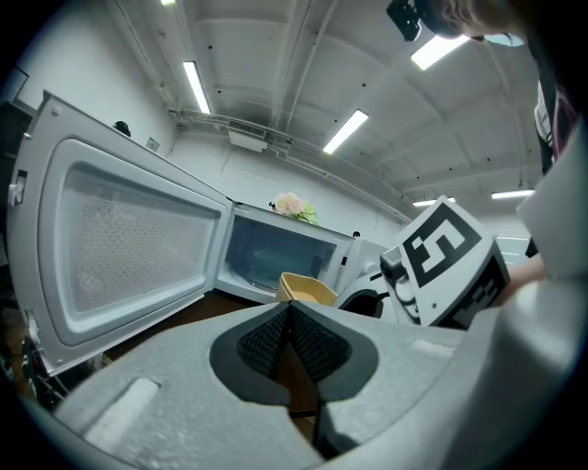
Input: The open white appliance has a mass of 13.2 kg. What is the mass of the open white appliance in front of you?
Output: 13.2 kg
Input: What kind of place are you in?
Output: a white-walled indoor room
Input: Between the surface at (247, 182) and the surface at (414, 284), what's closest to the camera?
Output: surface at (414, 284)
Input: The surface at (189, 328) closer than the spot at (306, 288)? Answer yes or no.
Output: Yes.
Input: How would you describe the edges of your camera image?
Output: dark and rounded, like a fisheye
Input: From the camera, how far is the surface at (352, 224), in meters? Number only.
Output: 4.11
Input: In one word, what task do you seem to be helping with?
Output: microwaving
